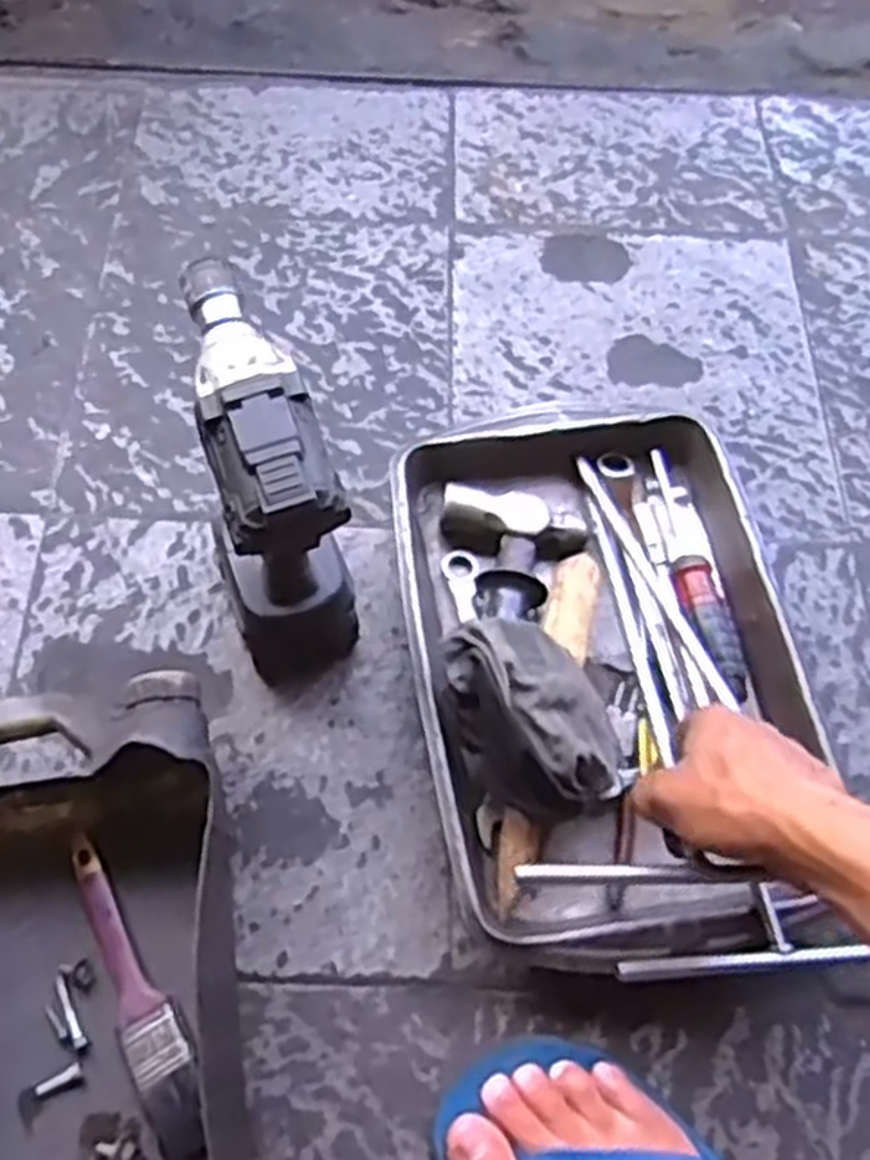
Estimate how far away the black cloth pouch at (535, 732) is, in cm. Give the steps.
Opposite edges: (473, 619), (576, 817)
Physical span across the line of sight ≈ 13.7 cm
Span in the image = √((576 − 473)² + (817 − 619)²) = 223 px
Focal length ≈ 1020 px
Depth = focal length × physical span / span in the image = 1020 × 13.7 / 223 = 62.7 cm
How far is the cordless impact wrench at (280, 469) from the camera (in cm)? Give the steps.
Opposite edges: (217, 258), (286, 681)
Physical span across the line of sight ≈ 26.6 cm
Span in the image = √((286 − 217)² + (681 − 258)²) = 429 px
Depth = focal length × physical span / span in the image = 1020 × 26.6 / 429 = 63.2 cm
